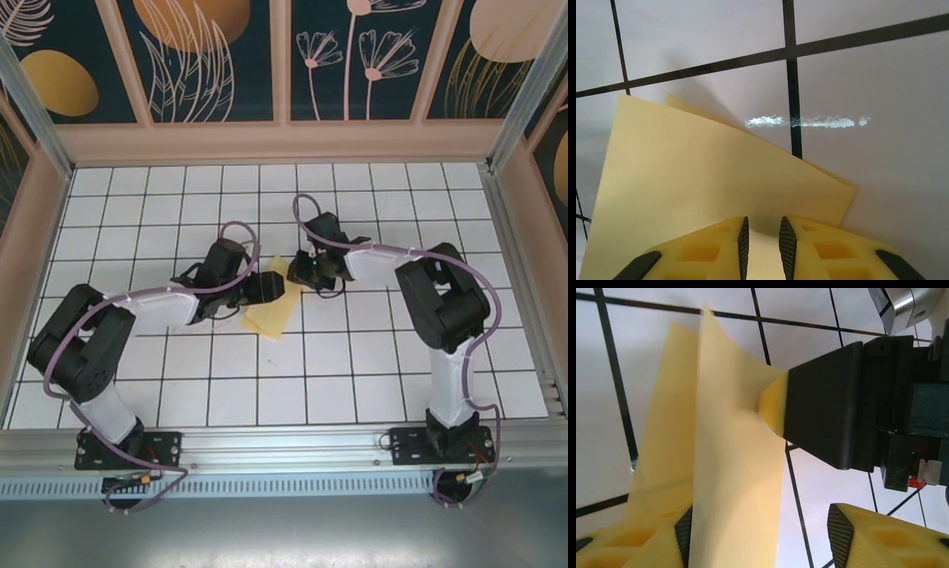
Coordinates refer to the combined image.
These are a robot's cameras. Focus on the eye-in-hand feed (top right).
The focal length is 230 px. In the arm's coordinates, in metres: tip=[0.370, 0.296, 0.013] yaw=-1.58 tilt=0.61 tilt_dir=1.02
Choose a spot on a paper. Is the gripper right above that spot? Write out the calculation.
Paper: pixel (722, 169)
Where the gripper would land: (770, 225)
Error right in the picture ≈ -0.022 m
Error up in the picture ≈ 0.022 m
Picture right, in the arm's axes = (cos(yaw), sin(yaw)) = (cos(-1.58), sin(-1.58)) = (-0.009, -1.000)
Picture up, in the arm's axes = (-sin(yaw), cos(yaw)) = (1.000, -0.009)
Move = error right · picture right + error up · picture up = -0.022 · (-0.009, -1.000) + 0.022 · (1.000, -0.009) = (0.022, 0.022) m
New position = tip + move = (0.370, 0.296) + (0.022, 0.022) = (0.392, 0.318) m
Length of the move = √(0.022² + 0.022²) = 0.031 m
Lined up (within 0.02 m)? 0.031 ≥ 0.02, so no
